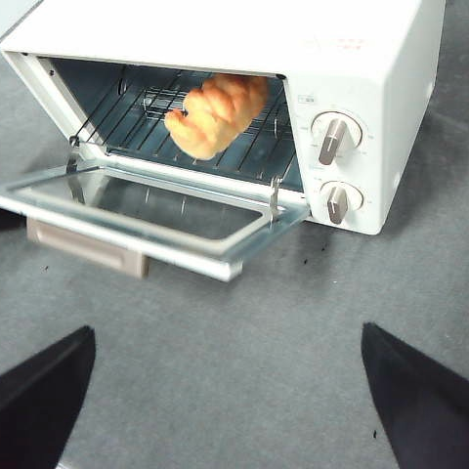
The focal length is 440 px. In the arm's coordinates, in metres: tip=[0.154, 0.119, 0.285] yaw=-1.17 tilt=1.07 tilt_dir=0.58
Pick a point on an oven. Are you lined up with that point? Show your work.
Oven: pixel (366, 59)
Going straight down, the gripper lands: below the image
Error right in the image ~ 0.070 m
Error up in the image ~ 0.205 m
Image right, in the arm's axes = (cos(yaw), sin(yaw)) = (cos(-1.17), sin(-1.17)) = (0.390, -0.921)
Image up, in the arm's axes = (-sin(yaw), cos(yaw)) = (0.921, 0.390)
Move = error right * image right + error up * image up = 0.070 * (0.390, -0.921) + 0.205 * (0.921, 0.390) = (0.216, 0.015) m
Goal = tip + move = (0.154, 0.119) + (0.216, 0.015) = (0.370, 0.134) m
Distance to move = sqrt(0.216**2 + 0.015**2) = 0.217 m
Lined up (within 0.02 m)? 0.217 >= 0.02, so no
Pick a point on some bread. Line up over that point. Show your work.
Bread: pixel (215, 111)
Going straight down, the gripper lands: below the image
Error right in the image ~ -0.047 m
Error up in the image ~ 0.261 m
Image right, in the arm's axes = (cos(yaw), sin(yaw)) = (cos(-1.17), sin(-1.17)) = (0.390, -0.921)
Image up, in the arm's axes = (-sin(yaw), cos(yaw)) = (0.921, 0.390)
Move = error right * image right + error up * image up = -0.047 * (0.390, -0.921) + 0.261 * (0.921, 0.390) = (0.222, 0.145) m
Goal = tip + move = (0.154, 0.119) + (0.222, 0.145) = (0.376, 0.264) m
Distance to move = sqrt(0.222**2 + 0.145**2) = 0.265 m
Lined up before moving (within 0.02 m)? 0.265 >= 0.02, so no
